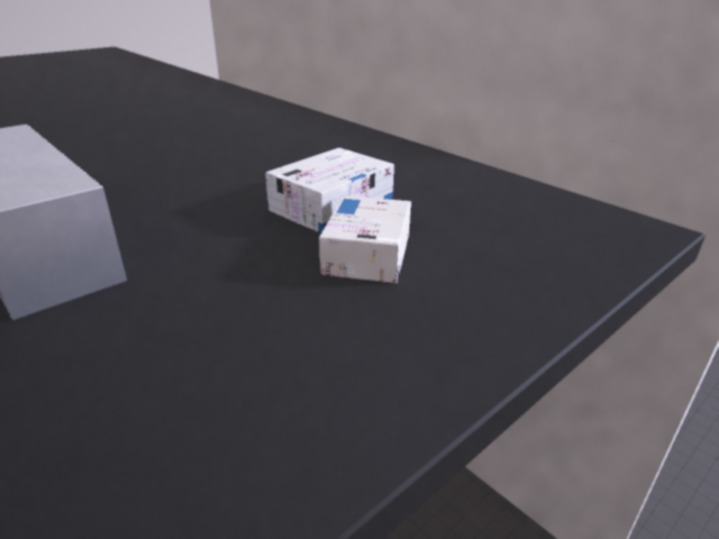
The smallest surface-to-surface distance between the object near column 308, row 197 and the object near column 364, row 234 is 0.7 cm.
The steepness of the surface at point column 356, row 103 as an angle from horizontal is 90 degrees.
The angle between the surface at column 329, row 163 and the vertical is 90 degrees.
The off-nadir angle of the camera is 59 degrees.
